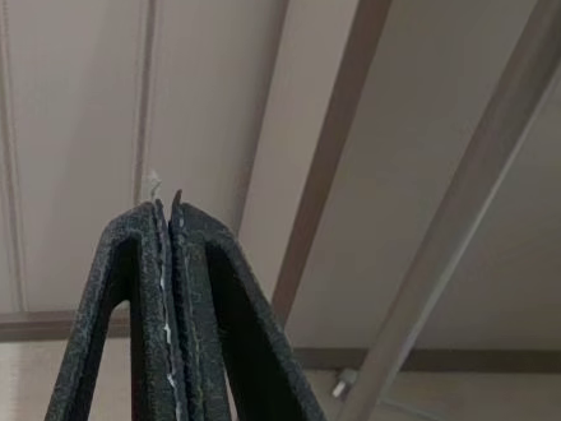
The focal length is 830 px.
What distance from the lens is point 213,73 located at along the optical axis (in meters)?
0.73

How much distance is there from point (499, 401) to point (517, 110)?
2.467 ft

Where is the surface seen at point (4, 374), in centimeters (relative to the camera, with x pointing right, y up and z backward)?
(-31.5, -18.8, -91.5)

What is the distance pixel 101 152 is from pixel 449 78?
0.30m

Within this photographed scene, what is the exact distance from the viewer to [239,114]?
773 mm

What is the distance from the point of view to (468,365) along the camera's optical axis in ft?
3.63

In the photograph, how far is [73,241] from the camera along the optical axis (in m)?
0.86

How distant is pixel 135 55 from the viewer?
70.2cm

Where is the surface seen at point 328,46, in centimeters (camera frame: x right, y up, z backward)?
(3.0, 11.4, -61.2)

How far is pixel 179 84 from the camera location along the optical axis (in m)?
0.73

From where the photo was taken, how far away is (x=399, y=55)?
68.5 cm

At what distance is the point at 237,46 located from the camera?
0.72 metres

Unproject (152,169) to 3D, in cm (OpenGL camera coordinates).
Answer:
(-12.4, 4.1, -80.1)

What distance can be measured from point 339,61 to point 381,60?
0.317ft

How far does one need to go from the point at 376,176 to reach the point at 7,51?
346 millimetres

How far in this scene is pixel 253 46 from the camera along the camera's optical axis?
72.1cm
